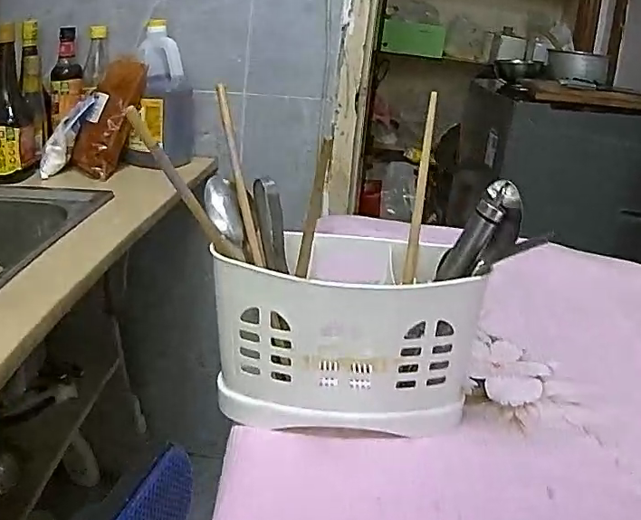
The distance from the camera to the point at <142, 212> is 752 mm.
Between the point at <28, 255> and the point at <63, 163>, the one more in the foreground is the point at <28, 255>.
Of the point at <207, 352> and the point at <87, 73>, the one farther from the camera is the point at <207, 352>.
The point at <158, 373> is at a depth of 1225 mm.
The range from the camera to the point at <524, 448> is 381 mm.
The estimated distance from the point at <158, 373> to the point at <87, 73> is 664 mm.
